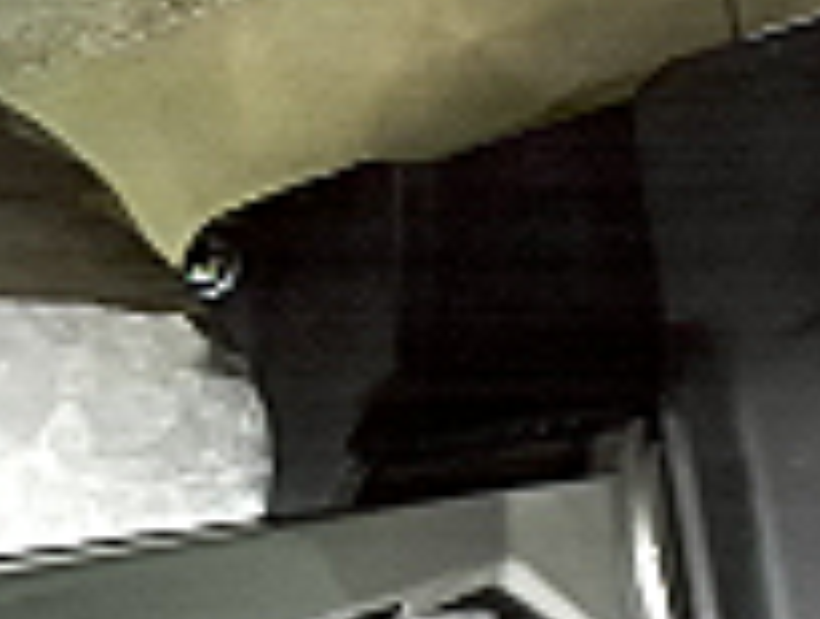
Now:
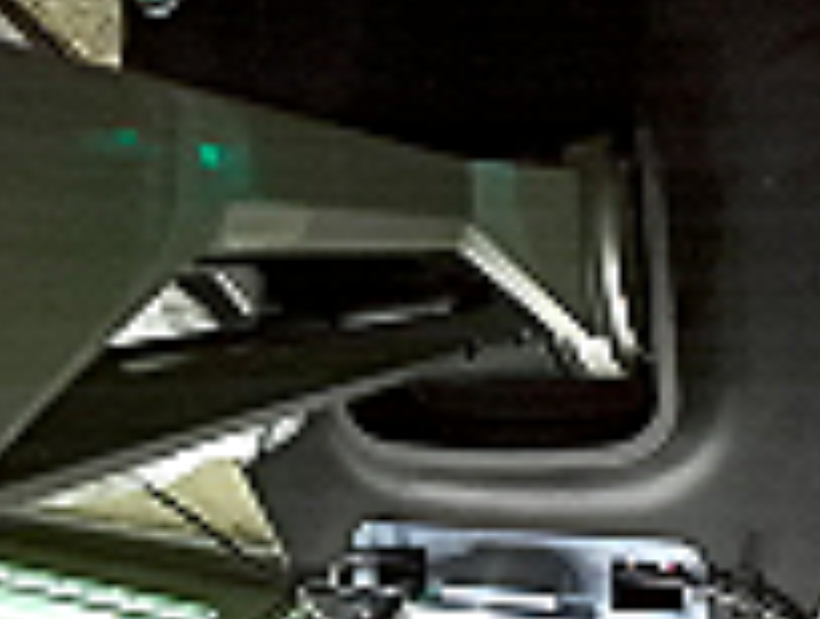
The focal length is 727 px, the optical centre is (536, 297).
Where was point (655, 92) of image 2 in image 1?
[676, 373]
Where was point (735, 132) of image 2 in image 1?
[758, 412]
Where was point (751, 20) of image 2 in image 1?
[762, 305]
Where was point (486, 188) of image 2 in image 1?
[522, 518]
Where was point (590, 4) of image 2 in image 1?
[610, 290]
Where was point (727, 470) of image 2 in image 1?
out of view
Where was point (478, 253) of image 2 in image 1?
[517, 583]
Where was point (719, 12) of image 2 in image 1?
[731, 298]
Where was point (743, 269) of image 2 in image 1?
[782, 553]
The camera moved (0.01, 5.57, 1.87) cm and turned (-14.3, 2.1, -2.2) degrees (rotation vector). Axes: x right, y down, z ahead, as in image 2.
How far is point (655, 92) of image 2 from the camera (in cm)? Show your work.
Match in image 1: (676, 373)
Lens distortion: small
Corrected for the turn = (676, 373) rotated by (14.3, -2.1, 2.2) degrees = (649, 195)
Shift in y = 195 - 92 = 103 px
Pixels from centre = 195 - 297 = -102 px
Depth = (focal length * move down - pixels from centre * move ahead) / shift = (727 * 5.57 - (-102) * 1.87) / 103 = (4049.39 - (-190.74)) / 103 = 4240.13 / 103 = 41.2 cm
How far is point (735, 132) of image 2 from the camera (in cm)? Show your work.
Match in image 1: (758, 412)
Lens distortion: small
Corrected for the turn = (758, 412) rotated by (14.3, -2.1, 2.2) degrees = (726, 237)
Shift in y = 237 - 132 = 105 px
Pixels from centre = 237 - 297 = -60 px
Depth = (focal length * move down - pixels from centre * move ahead) / shift = (727 * 5.57 - (-60) * 1.87) / 105 = (4049.39 - (-112.2)) / 105 = 4161.59 / 105 = 39.6 cm
